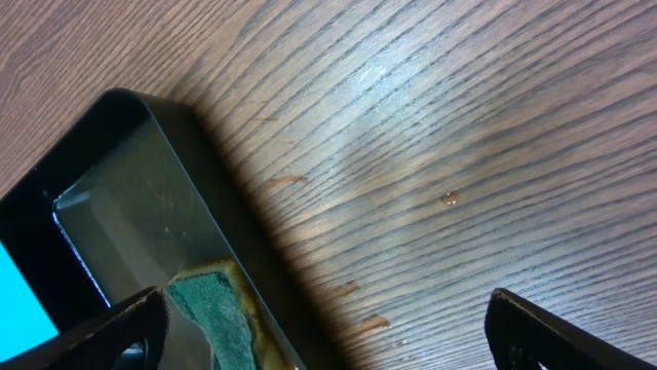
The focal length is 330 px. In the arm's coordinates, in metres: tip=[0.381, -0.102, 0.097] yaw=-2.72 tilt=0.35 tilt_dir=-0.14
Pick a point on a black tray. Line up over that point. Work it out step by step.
Black tray: at (195, 154)
Spot straight below the gripper: (379, 202)
Gap right in the image: about -0.108 m
Gap up in the image: about 0.025 m
Image right, in the arm's axes = (cos(yaw), sin(yaw)) = (cos(-2.72), sin(-2.72)) = (-0.912, -0.409)
Image up, in the arm's axes = (-sin(yaw), cos(yaw)) = (0.409, -0.912)
Move = gap right * image right + gap up * image up = -0.108 * (-0.912, -0.409) + 0.025 * (0.409, -0.912) = (0.109, 0.021) m
Goal = tip + move = (0.381, -0.102) + (0.109, 0.021) = (0.490, -0.081) m
Length of the move = sqrt(0.109^2 + 0.021^2) = 0.111 m
Already lined up (within 0.02 m)? 0.111 >= 0.02, so no
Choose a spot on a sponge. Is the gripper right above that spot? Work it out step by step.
Sponge: at (210, 307)
Spot straight below the gripper: (379, 202)
Gap right in the image: about -0.103 m
Gap up in the image: about -0.076 m
Image right, in the arm's axes = (cos(yaw), sin(yaw)) = (cos(-2.72), sin(-2.72)) = (-0.912, -0.409)
Image up, in the arm's axes = (-sin(yaw), cos(yaw)) = (0.409, -0.912)
Move = gap right * image right + gap up * image up = -0.103 * (-0.912, -0.409) + (-0.076) * (0.409, -0.912) = (0.063, 0.111) m
Goal = tip + move = (0.381, -0.102) + (0.063, 0.111) = (0.444, 0.009) m
Length of the move = sqrt(0.063^2 + 0.111^2) = 0.128 m
Lined up (within 0.02 m)? 0.128 >= 0.02, so no
